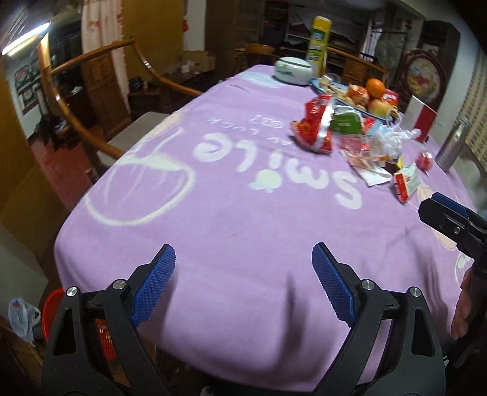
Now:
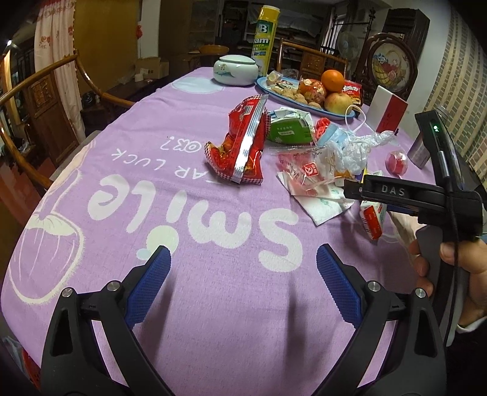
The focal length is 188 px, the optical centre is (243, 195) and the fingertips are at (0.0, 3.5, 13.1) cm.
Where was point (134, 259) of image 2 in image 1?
[248, 189]
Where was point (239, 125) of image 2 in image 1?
[315, 113]
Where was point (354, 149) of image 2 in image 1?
[392, 139]
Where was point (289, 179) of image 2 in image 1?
[348, 155]
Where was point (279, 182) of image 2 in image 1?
[341, 156]
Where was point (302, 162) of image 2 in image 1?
[355, 145]
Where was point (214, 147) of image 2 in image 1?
[299, 125]
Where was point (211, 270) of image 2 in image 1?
[307, 199]
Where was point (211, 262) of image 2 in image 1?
[306, 195]
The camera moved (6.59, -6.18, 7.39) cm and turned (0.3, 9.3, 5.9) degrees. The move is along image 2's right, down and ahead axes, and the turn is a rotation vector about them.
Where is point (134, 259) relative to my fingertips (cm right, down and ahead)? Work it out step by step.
Same point in image 1: (248, 189)
Lens distortion: too large to triangulate
Estimated depth ≈ 13.8 cm
Right of the camera ≈ -9.6 cm
Down from the camera ≈ 5.7 cm
Offset = (right, down, depth) − fingertips = (-9.6, 5.7, 13.8) − (0.0, 3.5, 13.1) = (-9.6, 2.2, 0.7) cm
Between the fingers? no
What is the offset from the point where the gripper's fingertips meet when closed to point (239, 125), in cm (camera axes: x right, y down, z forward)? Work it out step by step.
Same point in image 1: (315, 113)
Lens distortion: too large to triangulate
Estimated depth ≈ 21.2 cm
Right of the camera ≈ -0.5 cm
Down from the camera ≈ -8.2 cm
Offset = (right, down, depth) − fingertips = (-0.5, -8.2, 21.2) − (0.0, 3.5, 13.1) = (-0.5, -11.7, 8.1) cm
Between the fingers? no
